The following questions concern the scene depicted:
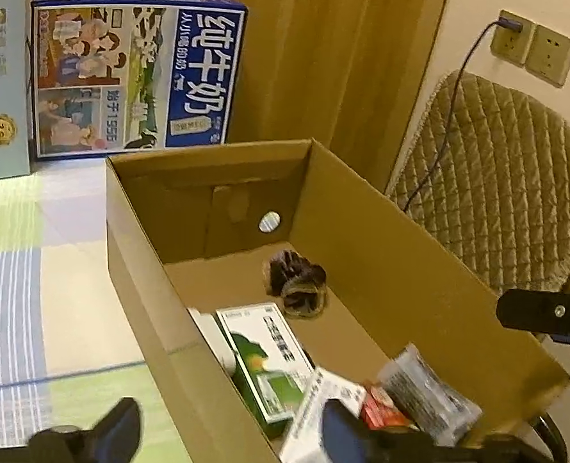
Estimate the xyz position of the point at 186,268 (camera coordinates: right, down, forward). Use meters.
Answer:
(-0.101, 0.037, 0.483)

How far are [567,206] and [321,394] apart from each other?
22.36 inches

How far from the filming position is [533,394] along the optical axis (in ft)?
0.98

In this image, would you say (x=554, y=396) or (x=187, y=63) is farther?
(x=187, y=63)

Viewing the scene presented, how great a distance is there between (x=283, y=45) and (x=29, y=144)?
0.45 meters

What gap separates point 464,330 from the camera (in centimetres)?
35.6

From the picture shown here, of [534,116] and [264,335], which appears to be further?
[534,116]

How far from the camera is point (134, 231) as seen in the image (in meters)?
0.32

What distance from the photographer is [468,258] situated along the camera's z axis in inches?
32.83

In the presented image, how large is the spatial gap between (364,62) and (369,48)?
0.100 feet

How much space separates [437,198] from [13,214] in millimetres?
731

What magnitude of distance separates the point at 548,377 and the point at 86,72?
1.988 feet

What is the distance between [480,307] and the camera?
34.1 centimetres

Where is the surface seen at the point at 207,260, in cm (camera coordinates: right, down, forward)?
(-8.1, 3.0, 49.9)

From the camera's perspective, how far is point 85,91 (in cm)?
58.0

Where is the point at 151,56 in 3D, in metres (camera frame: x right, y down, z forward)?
(-0.170, -0.237, 0.590)

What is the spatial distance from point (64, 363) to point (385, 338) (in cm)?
29.1

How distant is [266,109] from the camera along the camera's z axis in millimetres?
839

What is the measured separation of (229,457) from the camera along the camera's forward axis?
0.24 metres

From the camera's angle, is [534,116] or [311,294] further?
[534,116]

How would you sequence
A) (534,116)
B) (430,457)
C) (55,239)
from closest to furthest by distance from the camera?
(430,457), (55,239), (534,116)

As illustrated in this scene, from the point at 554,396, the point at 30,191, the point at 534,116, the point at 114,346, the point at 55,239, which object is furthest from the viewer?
the point at 534,116

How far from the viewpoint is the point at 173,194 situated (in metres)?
0.44
